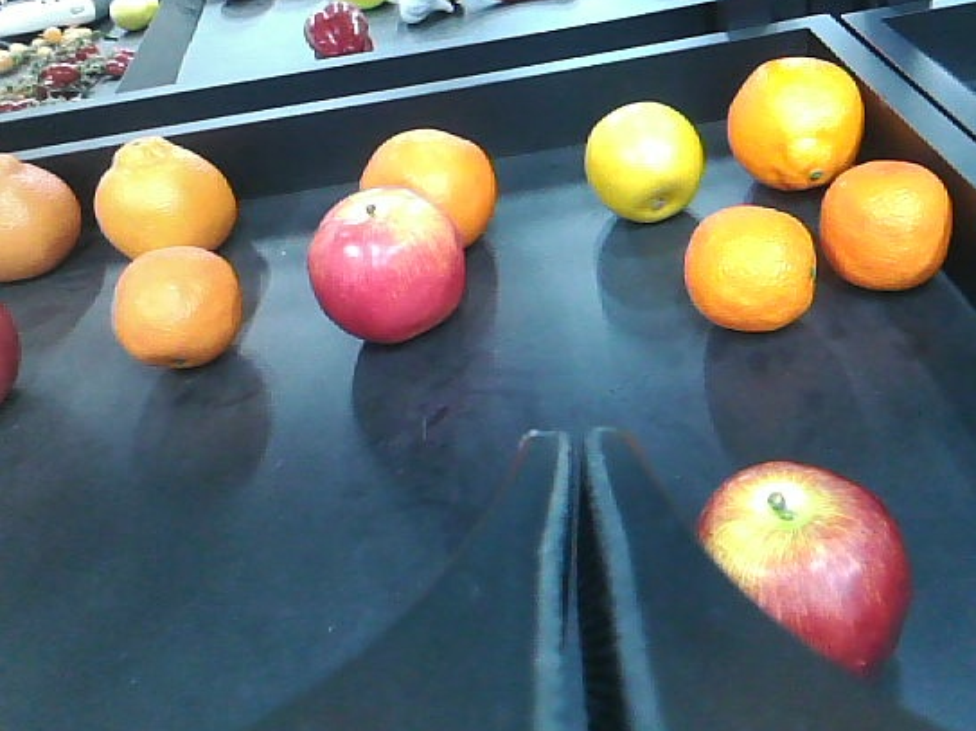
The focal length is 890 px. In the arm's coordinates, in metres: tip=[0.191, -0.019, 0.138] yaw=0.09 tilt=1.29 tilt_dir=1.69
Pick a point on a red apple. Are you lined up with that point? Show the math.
Red apple: at (802, 537)
Going straight down, the gripper lands: below the image
Error right in the image ≈ 0.065 m
Error up in the image ≈ 0.113 m
Image right, in the arm's axes = (cos(yaw), sin(yaw)) = (cos(0.09), sin(0.09)) = (0.996, 0.090)
Image up, in the arm's axes = (-sin(yaw), cos(yaw)) = (-0.090, 0.996)
Move = error right × image right + error up × image up = 0.065 × (0.996, 0.090) + 0.113 × (-0.090, 0.996) = (0.055, 0.118) m
Target = tip + move = (0.191, -0.019) + (0.055, 0.118) = (0.246, 0.099) m
Length of the move = √(0.055² + 0.118²) = 0.130 m
Lined up (within 0.02 m)? 0.130 ≥ 0.02, so no
